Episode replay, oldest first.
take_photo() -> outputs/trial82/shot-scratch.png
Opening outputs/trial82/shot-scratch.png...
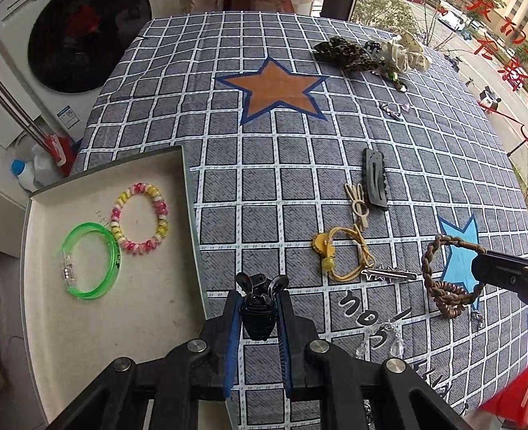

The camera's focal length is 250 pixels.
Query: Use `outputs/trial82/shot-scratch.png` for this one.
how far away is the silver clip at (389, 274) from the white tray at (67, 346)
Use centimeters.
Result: 34.8
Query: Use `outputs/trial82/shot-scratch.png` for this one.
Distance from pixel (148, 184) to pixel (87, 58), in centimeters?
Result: 88.3
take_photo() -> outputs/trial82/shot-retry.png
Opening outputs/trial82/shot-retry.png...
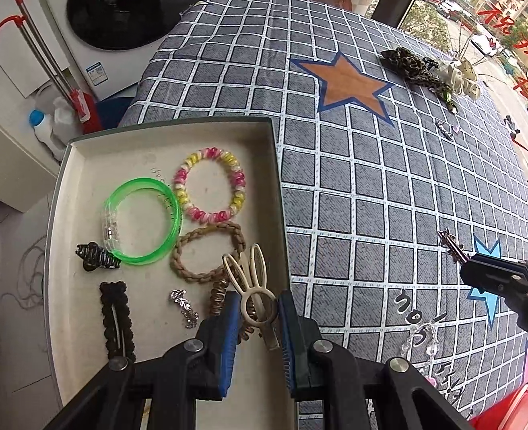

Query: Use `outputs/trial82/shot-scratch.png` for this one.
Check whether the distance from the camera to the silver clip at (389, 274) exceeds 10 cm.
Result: Yep.
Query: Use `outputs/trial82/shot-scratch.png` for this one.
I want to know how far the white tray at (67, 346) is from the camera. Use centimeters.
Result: 17.3
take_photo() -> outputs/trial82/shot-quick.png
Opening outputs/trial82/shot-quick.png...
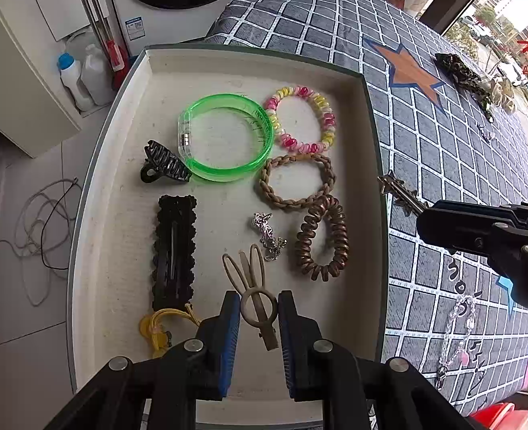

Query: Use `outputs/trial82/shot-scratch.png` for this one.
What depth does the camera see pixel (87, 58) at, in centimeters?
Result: 62.6
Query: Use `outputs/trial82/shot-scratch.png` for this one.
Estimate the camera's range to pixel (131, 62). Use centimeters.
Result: 34.0
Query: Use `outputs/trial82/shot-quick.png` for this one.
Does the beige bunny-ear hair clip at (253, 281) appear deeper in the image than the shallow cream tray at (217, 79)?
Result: Nope.
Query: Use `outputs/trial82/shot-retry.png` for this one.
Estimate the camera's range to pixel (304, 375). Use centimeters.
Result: 6.7
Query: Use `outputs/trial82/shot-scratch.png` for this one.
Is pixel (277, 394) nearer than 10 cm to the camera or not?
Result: Nope.
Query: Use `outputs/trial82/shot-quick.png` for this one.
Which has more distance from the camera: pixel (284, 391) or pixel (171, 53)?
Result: pixel (171, 53)
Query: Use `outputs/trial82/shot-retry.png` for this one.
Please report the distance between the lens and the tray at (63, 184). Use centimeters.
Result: 18.8
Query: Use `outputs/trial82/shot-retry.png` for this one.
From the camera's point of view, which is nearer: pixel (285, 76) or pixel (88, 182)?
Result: pixel (88, 182)
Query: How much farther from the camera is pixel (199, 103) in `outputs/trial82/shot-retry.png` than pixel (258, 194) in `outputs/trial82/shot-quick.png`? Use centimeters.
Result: 7.9
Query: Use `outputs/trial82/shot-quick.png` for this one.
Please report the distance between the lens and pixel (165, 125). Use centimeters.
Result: 19.2
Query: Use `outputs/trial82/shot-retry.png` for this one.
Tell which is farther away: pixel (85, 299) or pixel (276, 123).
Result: pixel (276, 123)
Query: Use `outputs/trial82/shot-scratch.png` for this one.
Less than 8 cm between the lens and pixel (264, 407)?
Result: Nope.
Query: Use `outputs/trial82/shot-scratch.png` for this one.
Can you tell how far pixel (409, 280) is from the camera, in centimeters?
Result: 22.3
